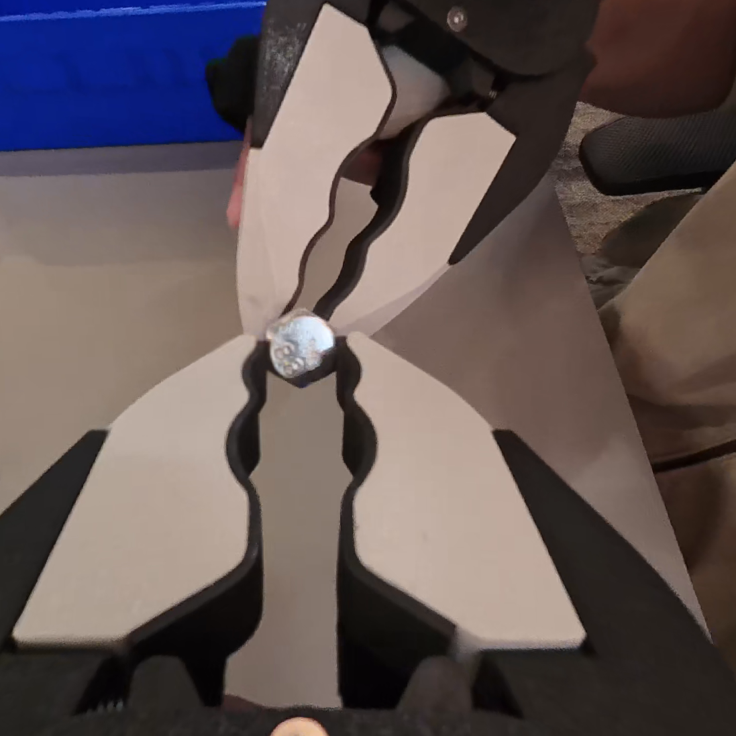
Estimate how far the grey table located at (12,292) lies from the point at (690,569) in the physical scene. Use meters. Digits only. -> 0.447
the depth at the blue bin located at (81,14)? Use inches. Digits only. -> 12.0
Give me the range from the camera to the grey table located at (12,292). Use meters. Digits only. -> 0.330
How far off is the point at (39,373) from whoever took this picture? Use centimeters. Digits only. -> 30.3
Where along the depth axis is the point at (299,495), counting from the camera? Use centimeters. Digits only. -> 27.7
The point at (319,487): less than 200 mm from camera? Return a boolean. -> false
